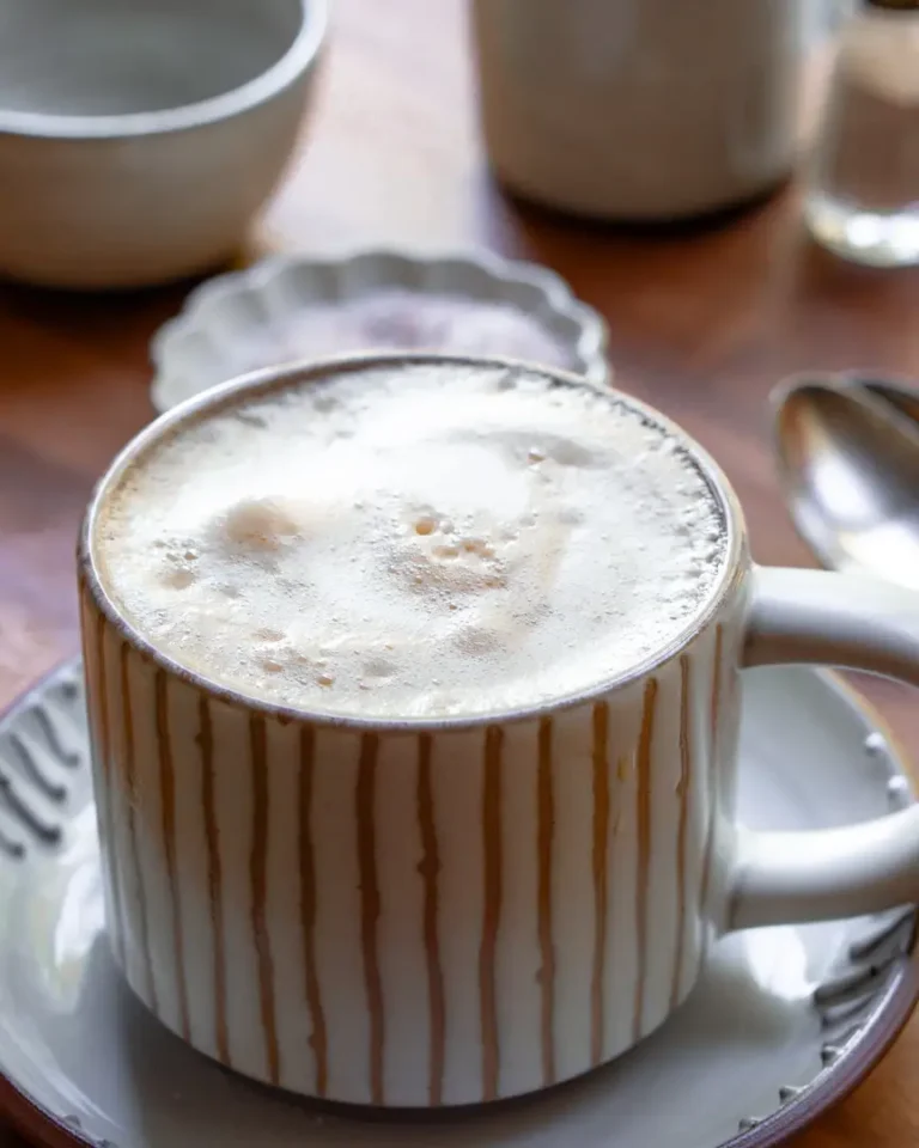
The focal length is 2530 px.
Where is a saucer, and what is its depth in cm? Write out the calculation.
Location: (373, 317)
Edge pixels: (154, 335), (592, 310)
Span in pixels = √((592 - 154)² + (335 - 310)²) = 439 px
Real span ≈ 9.0 cm
Distance from the camera = focal length × real span / span in pixels = 2530 × 9.0 / 439 = 51.9 cm
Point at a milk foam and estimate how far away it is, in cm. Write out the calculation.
Location: (414, 542)
Edge pixels: (98, 551), (725, 532)
Span in pixels = √((725 - 98)² + (551 - 532)²) = 627 px
Real span ≈ 8.3 cm
Distance from the camera = focal length × real span / span in pixels = 2530 × 8.3 / 627 = 33.5 cm
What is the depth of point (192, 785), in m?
0.31
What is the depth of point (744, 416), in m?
0.50
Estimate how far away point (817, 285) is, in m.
0.55
